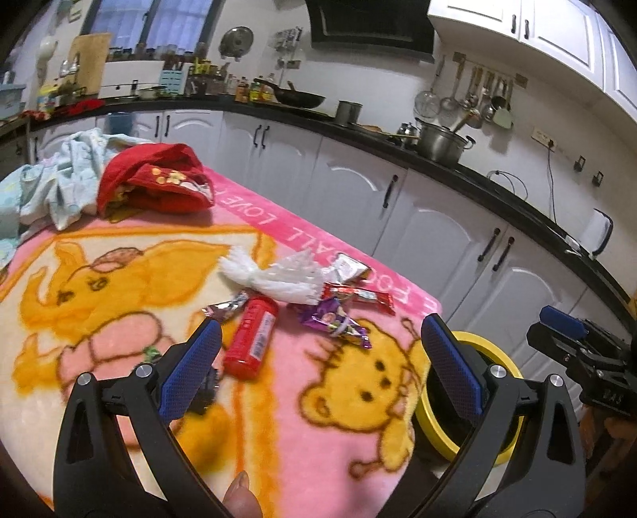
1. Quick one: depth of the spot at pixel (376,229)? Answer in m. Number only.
0.908
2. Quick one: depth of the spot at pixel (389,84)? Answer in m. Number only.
1.164
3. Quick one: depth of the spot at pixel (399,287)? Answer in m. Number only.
0.388
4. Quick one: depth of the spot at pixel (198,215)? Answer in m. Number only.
0.402
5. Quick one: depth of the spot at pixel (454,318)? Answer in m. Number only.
0.788
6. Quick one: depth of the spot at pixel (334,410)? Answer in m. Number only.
0.190
